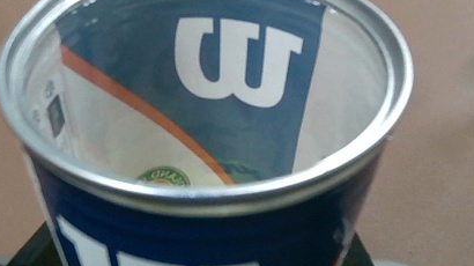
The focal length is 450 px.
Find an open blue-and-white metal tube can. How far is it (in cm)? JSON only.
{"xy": [202, 169], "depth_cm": 15.2}
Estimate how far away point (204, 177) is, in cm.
15.2
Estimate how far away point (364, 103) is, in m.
0.108
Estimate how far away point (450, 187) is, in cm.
35.1
